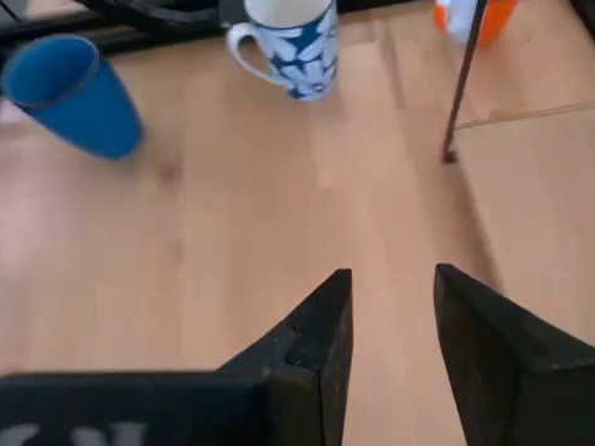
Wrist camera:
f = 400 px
1. Need to align with the handle: what's my horizontal and vertical correction?
Left: 11.5 centimetres / up: 9.5 centimetres.
2. Need to align with the mug at (293, 25): what's my horizontal and vertical correction?
Left: 6.4 centimetres / up: 9.7 centimetres.
3. What is the distance between the camera and the mug at (293, 25)?
35.9 centimetres.
